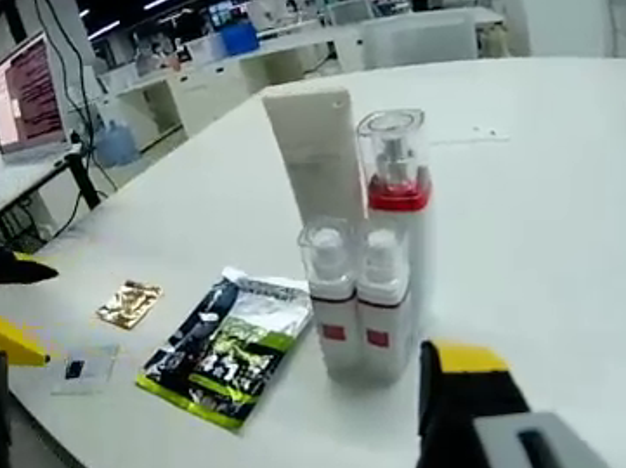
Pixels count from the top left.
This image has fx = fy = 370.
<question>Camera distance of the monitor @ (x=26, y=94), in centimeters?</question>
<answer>Depth: 51.0 cm.</answer>
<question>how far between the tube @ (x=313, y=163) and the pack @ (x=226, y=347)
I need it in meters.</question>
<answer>Roughly 0.171 m.</answer>
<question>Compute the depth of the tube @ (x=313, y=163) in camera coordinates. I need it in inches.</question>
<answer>It's 8.7 in away.</answer>
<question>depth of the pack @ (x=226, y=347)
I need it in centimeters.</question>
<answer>It's about 29.2 cm away.</answer>
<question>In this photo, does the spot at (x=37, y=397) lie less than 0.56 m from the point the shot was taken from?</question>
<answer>Yes</answer>
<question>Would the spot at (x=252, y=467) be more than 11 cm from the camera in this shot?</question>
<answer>Yes</answer>
